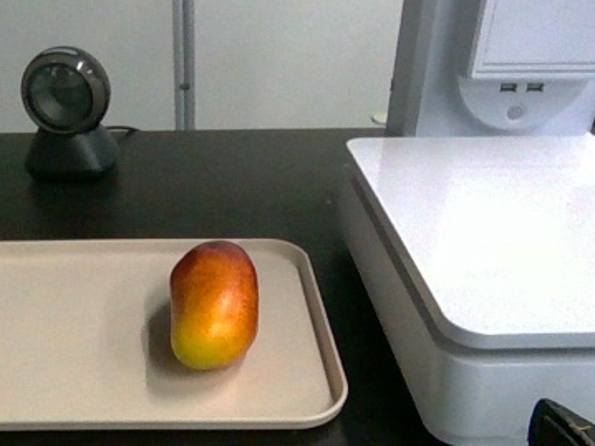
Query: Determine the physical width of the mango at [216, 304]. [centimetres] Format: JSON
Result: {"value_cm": 5.7}
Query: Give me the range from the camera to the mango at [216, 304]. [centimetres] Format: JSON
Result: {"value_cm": 42.1}
